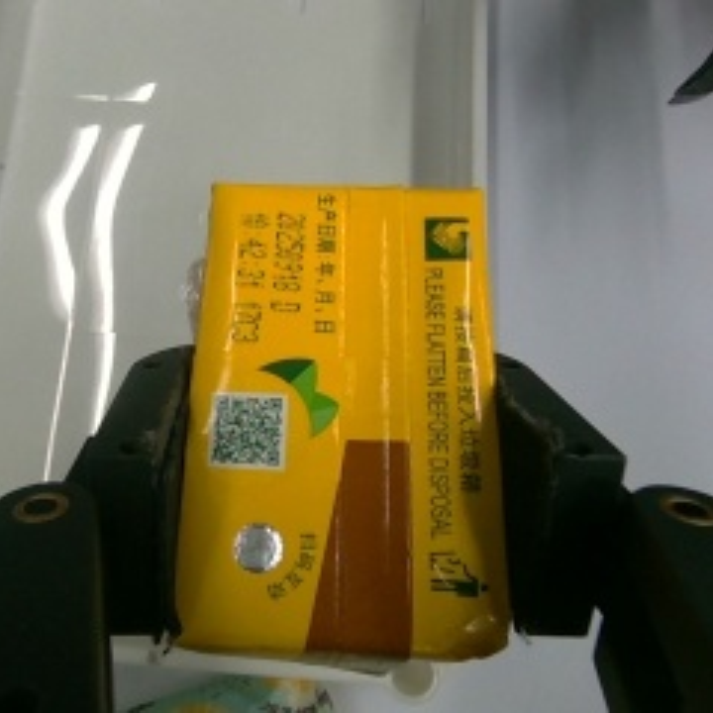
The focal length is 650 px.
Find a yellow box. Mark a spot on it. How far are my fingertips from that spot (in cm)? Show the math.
Where the fingertips would meet: pixel (322, 399), depth ≈ 11.4 cm
Yellow box: pixel (340, 565), depth ≈ 8.0 cm
Ahead = object depth − fingertip depth = 8.0 − 11.4 = -3.4 cm
Right of the fingertips ≈ -0.1 cm
Down from the fingertips ≈ 1.8 cm
Straight-line distance = √(ahead² + right² + down²) = √((-3.4)² + (-0.1)² + 1.8²) = 3.8 cm
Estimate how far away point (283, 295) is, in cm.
9.3
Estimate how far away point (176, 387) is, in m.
0.089
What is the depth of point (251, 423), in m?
0.087
